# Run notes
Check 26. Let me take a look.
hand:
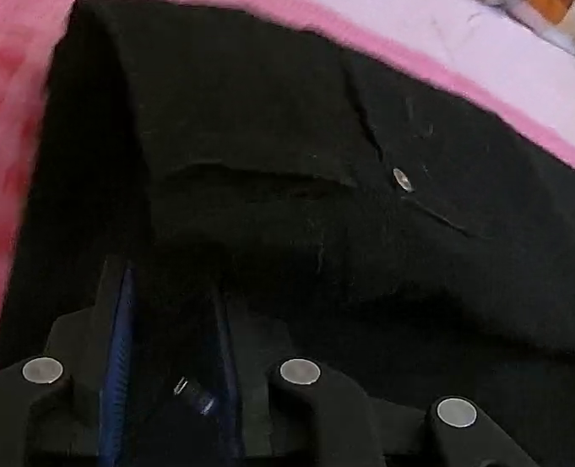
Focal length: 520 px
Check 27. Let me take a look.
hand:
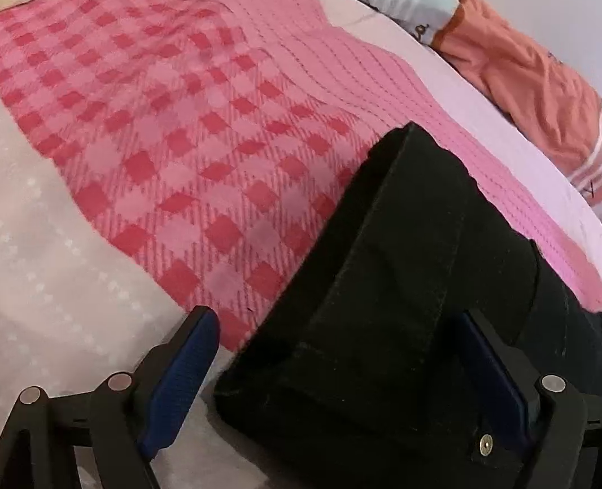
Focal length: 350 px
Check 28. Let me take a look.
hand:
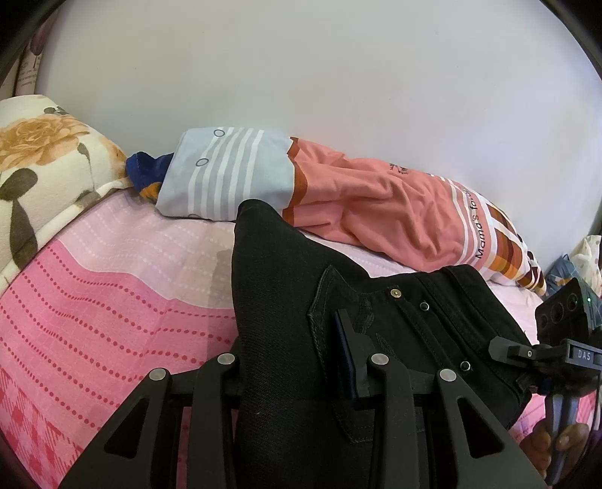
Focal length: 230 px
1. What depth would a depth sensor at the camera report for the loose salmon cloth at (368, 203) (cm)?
Close to 28.5 cm.
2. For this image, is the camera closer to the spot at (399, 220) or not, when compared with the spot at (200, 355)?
no
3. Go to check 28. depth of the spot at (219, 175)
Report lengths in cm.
23.0 cm from the camera.
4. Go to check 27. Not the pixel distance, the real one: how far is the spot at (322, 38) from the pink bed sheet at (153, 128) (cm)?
approx 19.2 cm
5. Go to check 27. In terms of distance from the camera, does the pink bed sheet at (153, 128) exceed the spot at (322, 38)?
no
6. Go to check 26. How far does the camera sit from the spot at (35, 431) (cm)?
6.5 cm from the camera.
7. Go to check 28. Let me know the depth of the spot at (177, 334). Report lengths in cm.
That's 13.5 cm.
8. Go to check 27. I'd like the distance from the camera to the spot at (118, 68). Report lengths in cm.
Somewhere near 16.0 cm.
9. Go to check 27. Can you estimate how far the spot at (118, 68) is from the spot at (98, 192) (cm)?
About 9.0 cm, straight-line.
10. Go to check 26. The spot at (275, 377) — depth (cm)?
Looks like 8.1 cm.
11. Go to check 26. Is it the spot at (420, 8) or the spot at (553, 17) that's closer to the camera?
It looks like the spot at (420, 8) is nearer.
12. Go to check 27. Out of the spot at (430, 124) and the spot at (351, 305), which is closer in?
The spot at (351, 305).
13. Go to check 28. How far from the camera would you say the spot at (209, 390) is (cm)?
Roughly 6.1 cm.
